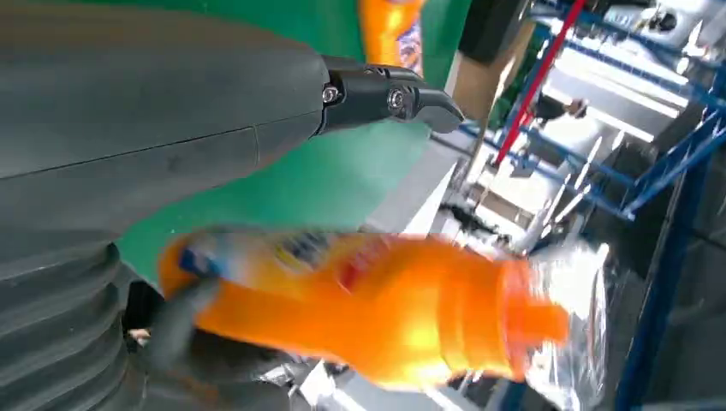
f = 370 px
the spot at column 316, row 27 distance to camera	39.9cm
